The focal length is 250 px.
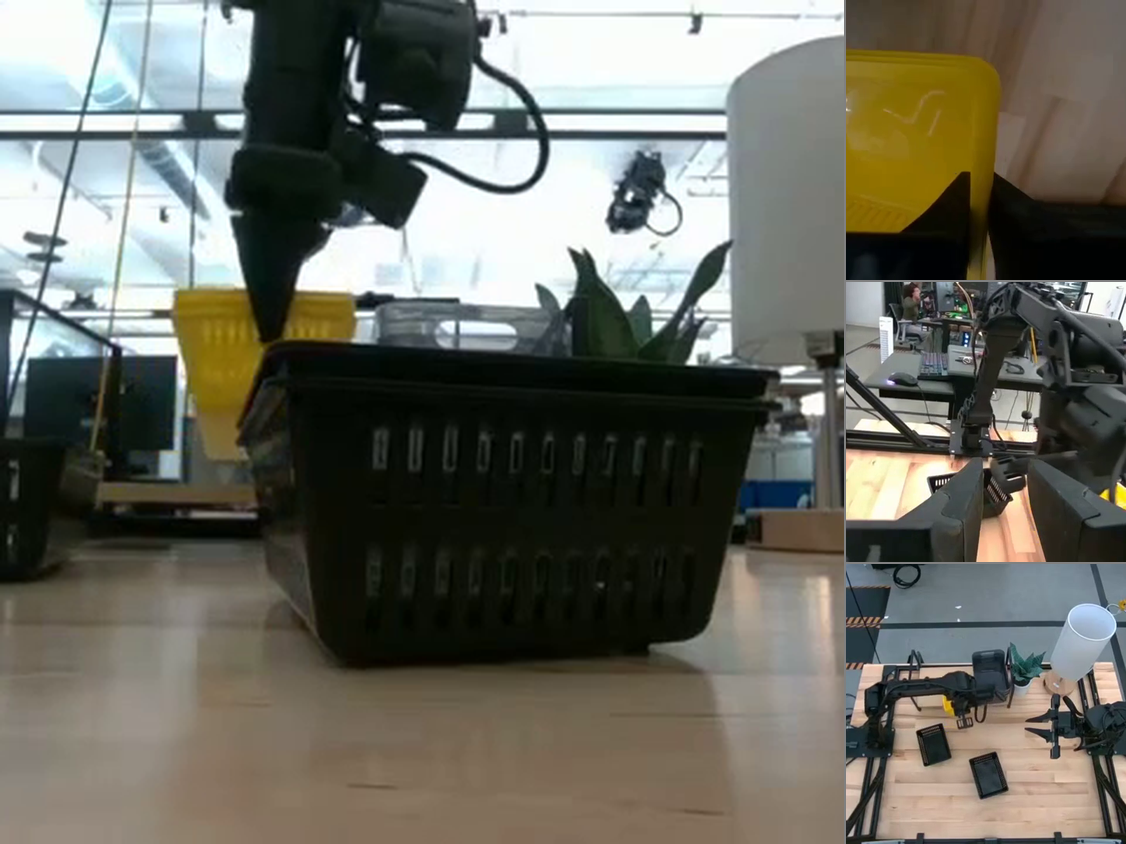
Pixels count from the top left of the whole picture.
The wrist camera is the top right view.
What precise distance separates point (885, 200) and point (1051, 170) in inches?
6.08

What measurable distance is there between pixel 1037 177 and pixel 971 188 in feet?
0.576

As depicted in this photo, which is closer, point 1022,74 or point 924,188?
point 924,188

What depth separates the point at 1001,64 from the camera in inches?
8.49

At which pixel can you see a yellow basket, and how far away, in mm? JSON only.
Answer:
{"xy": [863, 155], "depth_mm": 189}

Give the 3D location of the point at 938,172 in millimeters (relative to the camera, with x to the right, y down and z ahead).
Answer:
(-35, 24, 182)

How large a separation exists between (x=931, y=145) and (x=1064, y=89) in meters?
0.122

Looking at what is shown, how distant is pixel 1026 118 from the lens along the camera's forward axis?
231 mm

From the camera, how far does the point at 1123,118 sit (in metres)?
0.223

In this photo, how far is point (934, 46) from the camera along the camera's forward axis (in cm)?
21.5

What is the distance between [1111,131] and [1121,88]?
0.037 metres

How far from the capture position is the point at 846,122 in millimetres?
181

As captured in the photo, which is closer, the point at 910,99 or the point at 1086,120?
the point at 910,99

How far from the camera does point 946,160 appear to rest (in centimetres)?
17.8

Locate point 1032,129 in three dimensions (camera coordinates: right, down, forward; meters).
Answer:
(0.041, -0.009, 0.235)

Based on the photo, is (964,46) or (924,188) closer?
(924,188)

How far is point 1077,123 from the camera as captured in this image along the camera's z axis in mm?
229

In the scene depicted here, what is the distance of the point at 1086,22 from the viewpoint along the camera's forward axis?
19.9 centimetres
